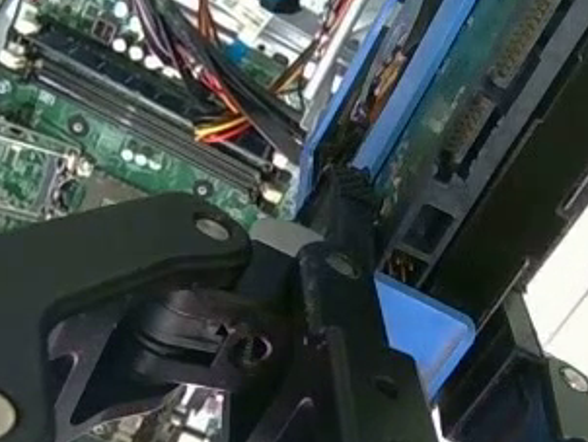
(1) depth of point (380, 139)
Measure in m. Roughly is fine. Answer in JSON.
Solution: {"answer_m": 0.15}
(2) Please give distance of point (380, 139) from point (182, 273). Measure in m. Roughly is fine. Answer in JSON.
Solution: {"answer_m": 0.06}
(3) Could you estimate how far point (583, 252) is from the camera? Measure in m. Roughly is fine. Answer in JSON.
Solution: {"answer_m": 0.46}
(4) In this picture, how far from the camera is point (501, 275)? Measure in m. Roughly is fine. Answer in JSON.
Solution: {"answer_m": 0.13}
